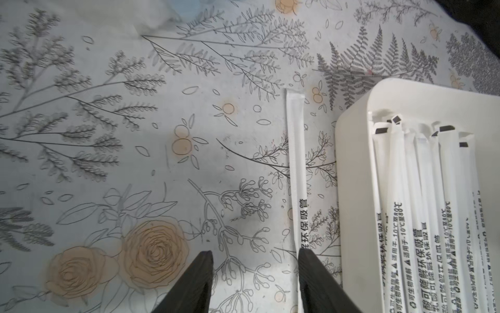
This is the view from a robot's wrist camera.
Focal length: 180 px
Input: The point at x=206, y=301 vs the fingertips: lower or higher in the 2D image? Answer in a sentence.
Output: In the 2D image, the point at x=206, y=301 appears lower than the fingertips.
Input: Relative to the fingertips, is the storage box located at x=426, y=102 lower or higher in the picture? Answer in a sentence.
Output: In the picture, the storage box located at x=426, y=102 appears higher than the fingertips.
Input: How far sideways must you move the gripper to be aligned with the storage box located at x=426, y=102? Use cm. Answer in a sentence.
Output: The sideways correction needed to align the end effector with the storage box is 14.4 cm to the right.
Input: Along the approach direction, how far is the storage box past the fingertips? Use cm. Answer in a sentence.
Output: To be level with the storage box, the gripper must still advance 8.7 cm.
